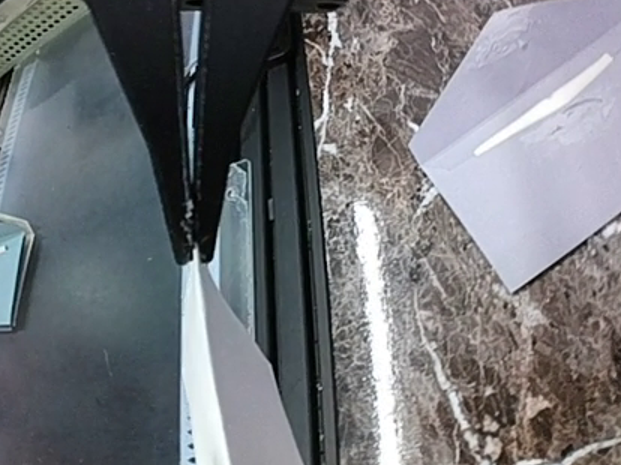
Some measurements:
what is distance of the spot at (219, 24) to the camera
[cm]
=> 9.9 cm.
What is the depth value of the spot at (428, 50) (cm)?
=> 38.7 cm.
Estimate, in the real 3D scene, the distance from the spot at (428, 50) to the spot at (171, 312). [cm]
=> 29.6 cm.
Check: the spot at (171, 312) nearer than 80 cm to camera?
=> Yep.
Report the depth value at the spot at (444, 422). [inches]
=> 11.3 in.
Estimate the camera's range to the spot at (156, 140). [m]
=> 0.109 m.
